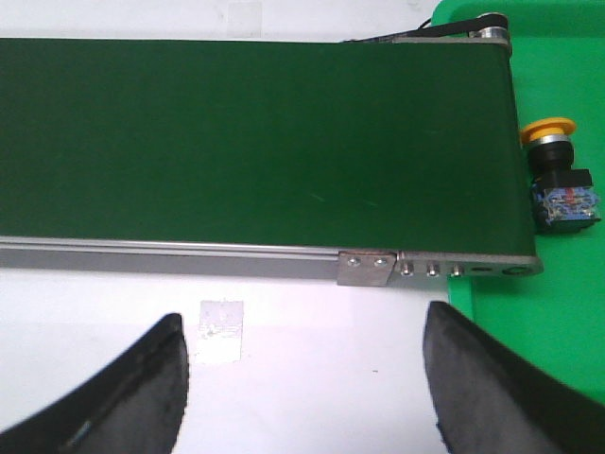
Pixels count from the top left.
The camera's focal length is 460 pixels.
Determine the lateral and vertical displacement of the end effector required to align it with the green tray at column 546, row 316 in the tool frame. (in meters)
Go 0.162 m to the right and 0.103 m down.
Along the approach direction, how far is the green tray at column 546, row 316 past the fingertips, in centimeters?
Something like 17.5 cm.
